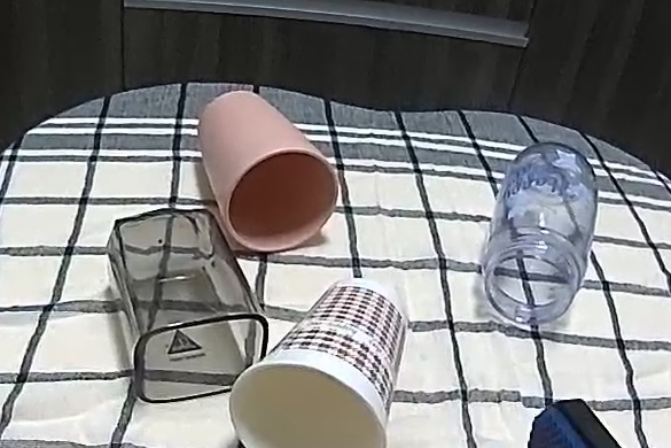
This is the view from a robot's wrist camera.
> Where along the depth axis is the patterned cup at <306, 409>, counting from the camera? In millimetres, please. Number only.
300
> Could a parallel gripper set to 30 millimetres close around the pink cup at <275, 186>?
nope
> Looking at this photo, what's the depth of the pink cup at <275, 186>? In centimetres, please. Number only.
46.7
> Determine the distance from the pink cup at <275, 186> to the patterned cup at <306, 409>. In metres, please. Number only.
0.196
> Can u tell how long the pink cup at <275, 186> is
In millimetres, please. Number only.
113
